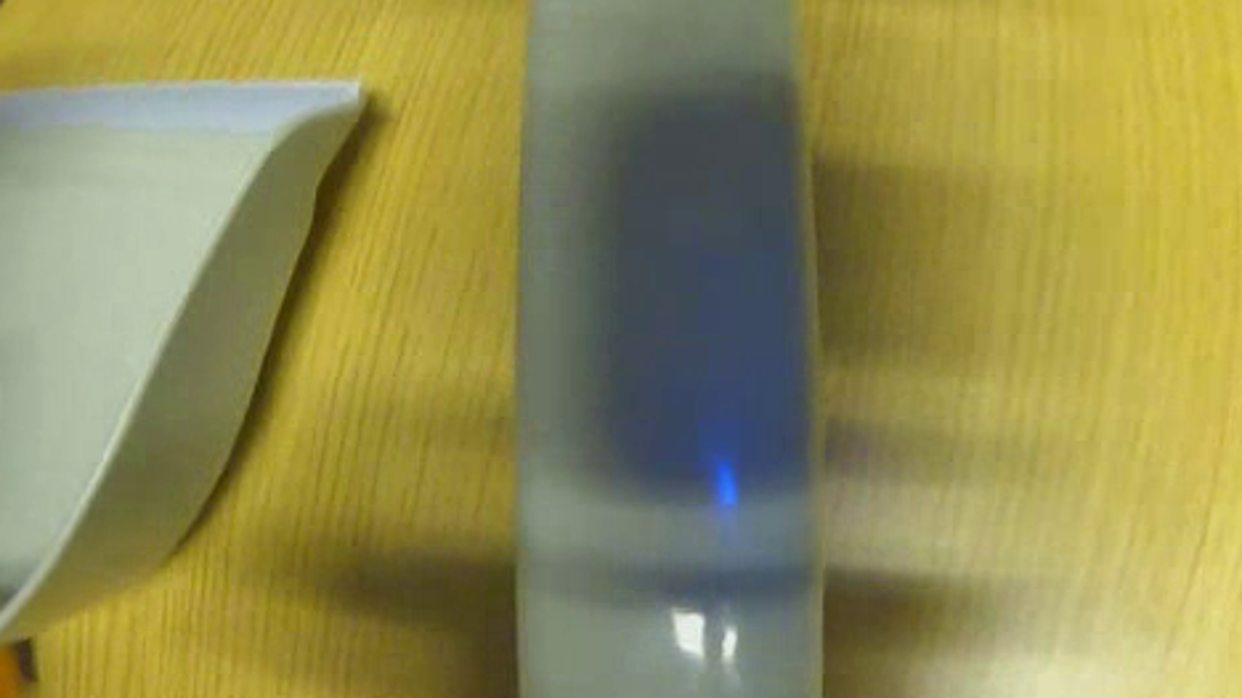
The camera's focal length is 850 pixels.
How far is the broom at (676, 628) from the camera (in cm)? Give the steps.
Real size ~ 3.5 cm
Edge pixels: (518, 628), (821, 628)
Size in the image = 821 - 518 = 303 px
Distance from the camera = focal length * real size / size in the image = 850 * 3.5 / 303 = 9.8 cm
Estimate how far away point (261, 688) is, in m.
0.170
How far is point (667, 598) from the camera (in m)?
0.089
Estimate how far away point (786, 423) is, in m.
0.095
